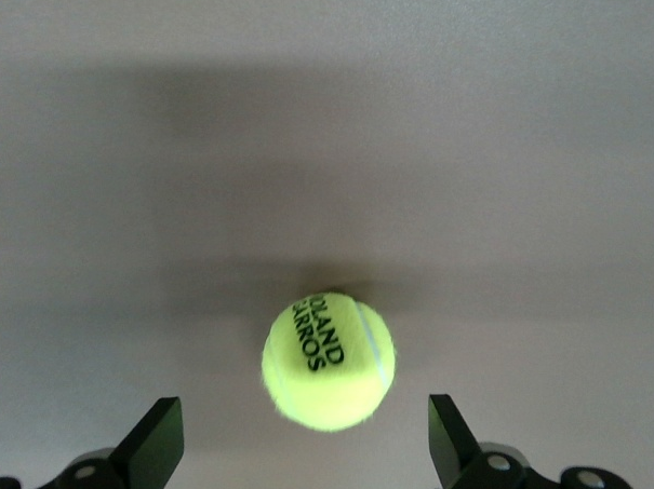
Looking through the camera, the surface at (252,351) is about 25.5 cm away.
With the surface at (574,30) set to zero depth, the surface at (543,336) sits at 6.7 cm.
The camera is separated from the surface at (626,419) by 27.5 cm.
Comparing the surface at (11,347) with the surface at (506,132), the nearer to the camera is the surface at (506,132).
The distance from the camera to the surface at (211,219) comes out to 22.0 cm.
